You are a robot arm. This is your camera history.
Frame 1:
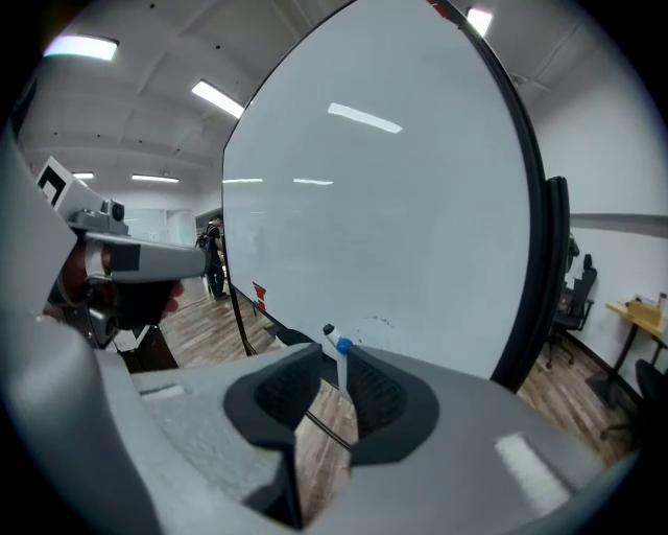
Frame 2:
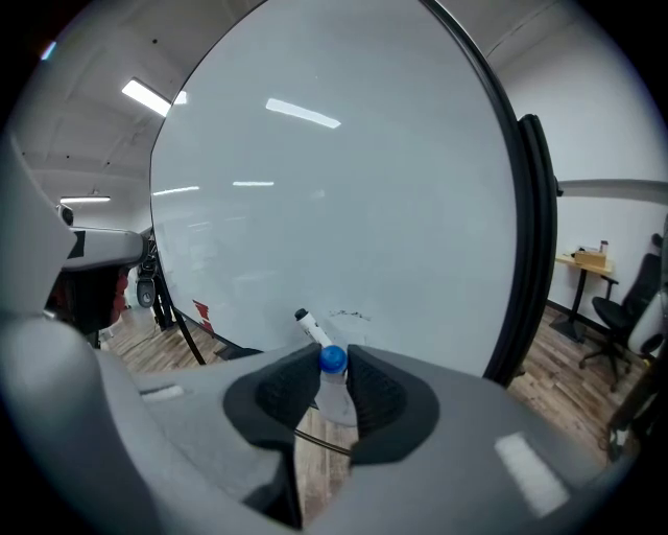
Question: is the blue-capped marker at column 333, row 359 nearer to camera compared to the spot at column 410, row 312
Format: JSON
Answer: {"answer": true}

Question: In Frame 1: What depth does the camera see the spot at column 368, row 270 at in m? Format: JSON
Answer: {"answer_m": 0.233}

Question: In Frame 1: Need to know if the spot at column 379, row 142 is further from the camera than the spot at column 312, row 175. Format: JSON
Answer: {"answer": false}

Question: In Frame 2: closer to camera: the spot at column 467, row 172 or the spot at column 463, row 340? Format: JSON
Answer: {"answer": "spot at column 467, row 172"}

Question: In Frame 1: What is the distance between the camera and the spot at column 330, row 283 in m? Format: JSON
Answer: {"answer_m": 0.294}

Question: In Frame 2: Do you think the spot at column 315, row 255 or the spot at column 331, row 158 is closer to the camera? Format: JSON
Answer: {"answer": "spot at column 331, row 158"}

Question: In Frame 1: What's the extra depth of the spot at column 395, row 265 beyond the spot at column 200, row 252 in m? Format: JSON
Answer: {"answer_m": 0.096}

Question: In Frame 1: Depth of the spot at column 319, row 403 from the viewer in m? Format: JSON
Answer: {"answer_m": 0.925}

